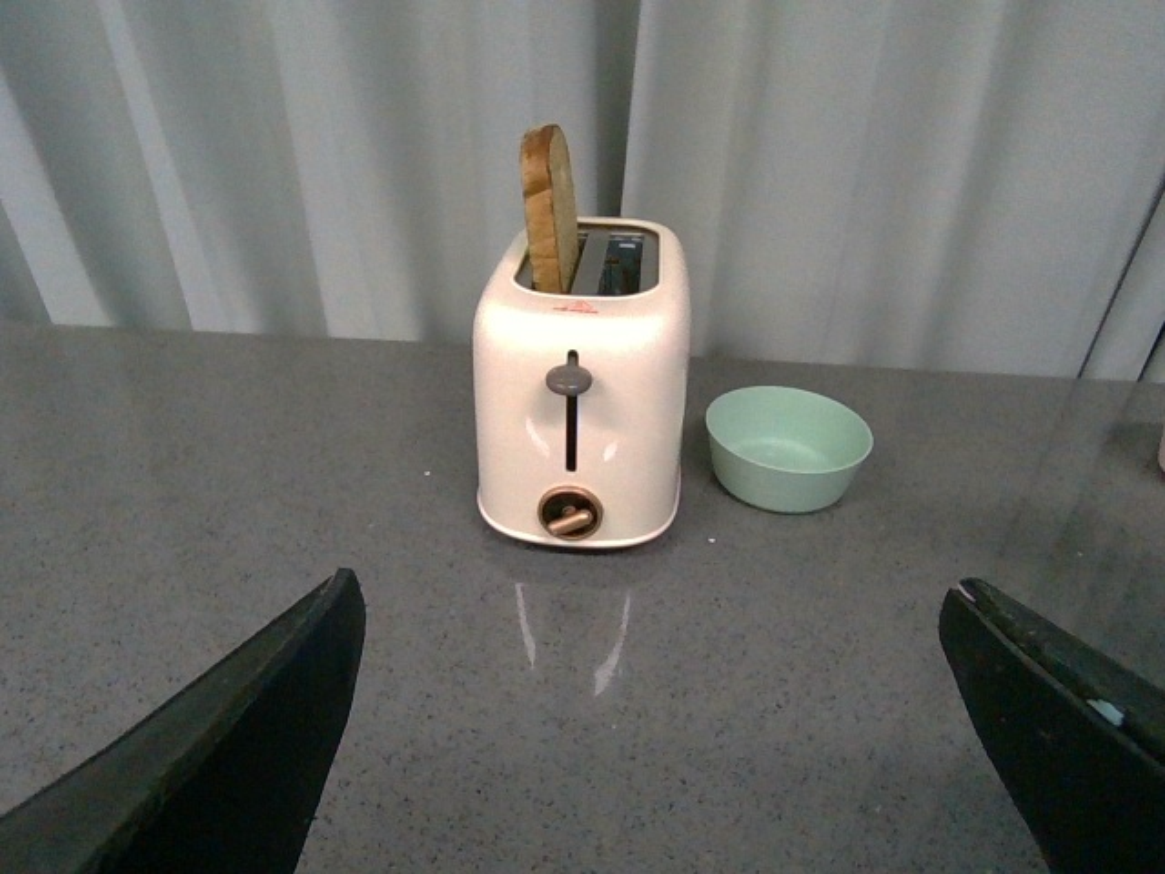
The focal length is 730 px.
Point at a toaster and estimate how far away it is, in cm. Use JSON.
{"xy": [579, 372], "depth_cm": 38.0}
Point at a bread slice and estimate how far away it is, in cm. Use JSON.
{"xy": [548, 186], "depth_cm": 42.2}
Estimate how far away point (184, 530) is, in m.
0.489
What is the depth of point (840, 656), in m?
0.405
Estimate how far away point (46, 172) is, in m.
0.671
